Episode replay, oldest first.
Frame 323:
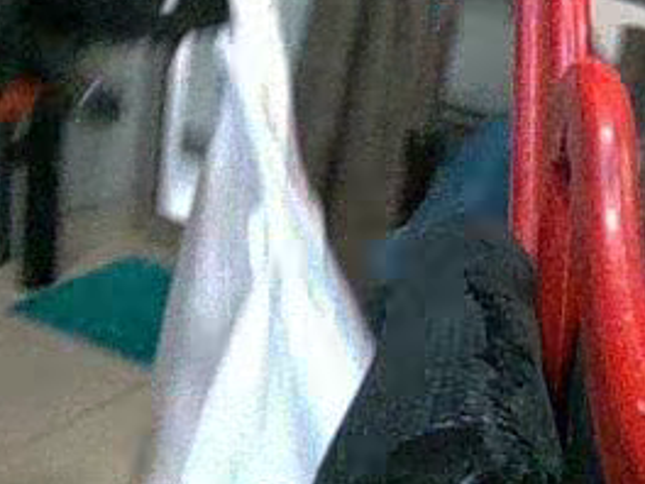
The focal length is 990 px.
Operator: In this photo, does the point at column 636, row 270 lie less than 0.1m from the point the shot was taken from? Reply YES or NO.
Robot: YES
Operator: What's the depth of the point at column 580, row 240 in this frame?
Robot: approximately 0.068m
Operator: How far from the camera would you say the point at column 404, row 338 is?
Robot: approximately 0.071m
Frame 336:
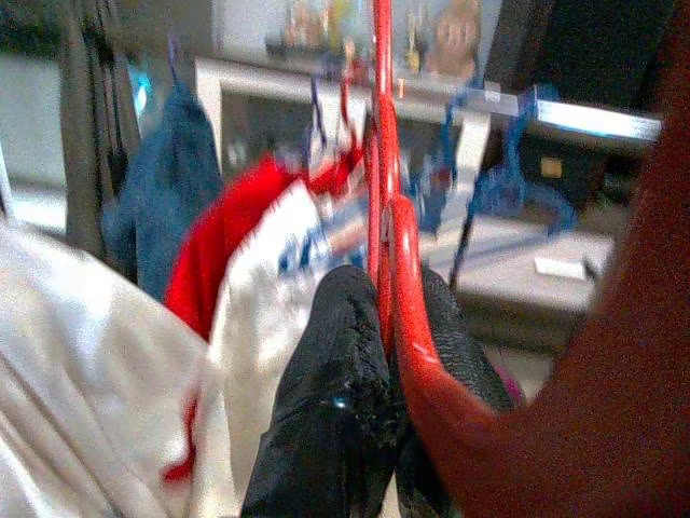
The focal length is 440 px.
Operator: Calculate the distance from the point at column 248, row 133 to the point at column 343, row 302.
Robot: approximately 1.028m
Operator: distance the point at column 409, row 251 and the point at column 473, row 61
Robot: approximately 1.219m
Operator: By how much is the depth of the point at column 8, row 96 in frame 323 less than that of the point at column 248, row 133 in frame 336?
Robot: 0.709m
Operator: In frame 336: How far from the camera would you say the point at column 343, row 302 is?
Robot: approximately 0.076m
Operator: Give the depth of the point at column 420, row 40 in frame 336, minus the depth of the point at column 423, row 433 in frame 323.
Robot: 1.065m
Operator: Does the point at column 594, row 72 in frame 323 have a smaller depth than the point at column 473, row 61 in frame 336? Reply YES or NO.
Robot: YES
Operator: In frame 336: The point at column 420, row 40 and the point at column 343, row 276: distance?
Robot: approximately 1.201m
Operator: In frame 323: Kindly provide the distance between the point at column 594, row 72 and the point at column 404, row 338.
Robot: approximately 0.024m
